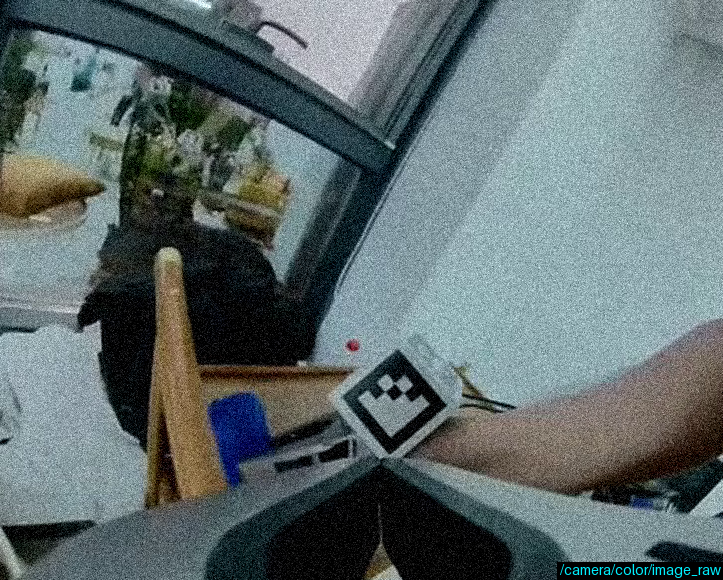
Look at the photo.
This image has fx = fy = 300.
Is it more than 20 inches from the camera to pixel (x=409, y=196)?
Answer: yep
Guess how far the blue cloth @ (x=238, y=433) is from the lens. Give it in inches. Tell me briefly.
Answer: The blue cloth @ (x=238, y=433) is at a depth of 9.0 inches.
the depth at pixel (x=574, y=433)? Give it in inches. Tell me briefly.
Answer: Measured from the camera, pixel (x=574, y=433) is 6.1 inches away.
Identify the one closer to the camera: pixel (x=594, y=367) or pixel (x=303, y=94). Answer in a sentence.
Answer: In the depth comparison of pixel (x=594, y=367) and pixel (x=303, y=94), the closer one is pixel (x=303, y=94).
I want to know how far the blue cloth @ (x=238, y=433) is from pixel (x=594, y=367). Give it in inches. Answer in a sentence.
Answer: The estimated distance from pixel (x=594, y=367) to the blue cloth @ (x=238, y=433) is 55.9 inches.
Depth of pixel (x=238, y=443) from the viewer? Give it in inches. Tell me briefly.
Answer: The depth at pixel (x=238, y=443) is 8.9 inches.
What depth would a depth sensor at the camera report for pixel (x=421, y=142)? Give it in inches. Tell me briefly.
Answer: Pixel (x=421, y=142) has a depth from the camera of 28.4 inches.
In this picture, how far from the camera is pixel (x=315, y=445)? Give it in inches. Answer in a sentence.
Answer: In this image, the depth of pixel (x=315, y=445) is roughly 8.0 inches.
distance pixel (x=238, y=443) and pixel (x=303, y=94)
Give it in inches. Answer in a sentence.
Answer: A straight line from pixel (x=238, y=443) to pixel (x=303, y=94) would be 24.9 inches long.
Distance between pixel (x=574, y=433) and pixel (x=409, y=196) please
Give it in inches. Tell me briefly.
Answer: The distance separating pixel (x=574, y=433) and pixel (x=409, y=196) is roughly 25.9 inches.
